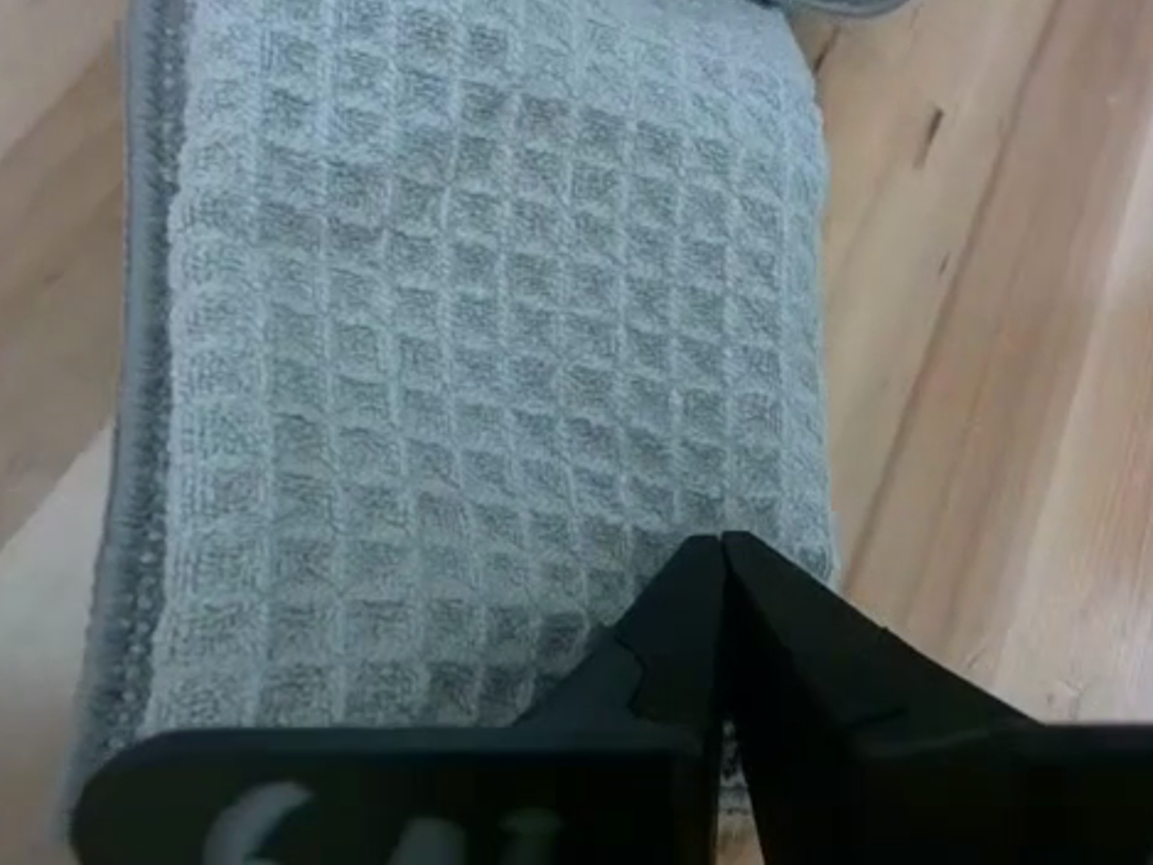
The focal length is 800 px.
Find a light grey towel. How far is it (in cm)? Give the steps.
Position in the image: (483, 394)
Endpoints: (129, 373), (819, 373)
Size in pixels = 819 - 129 = 690 px
True size ~ 9.1 cm
Depth = focal length * true size / size in pixels = 800 * 9.1 / 690 = 10.6 cm
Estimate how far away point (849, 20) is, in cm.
15.3
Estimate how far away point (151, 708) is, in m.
0.084
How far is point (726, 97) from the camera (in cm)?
12.1
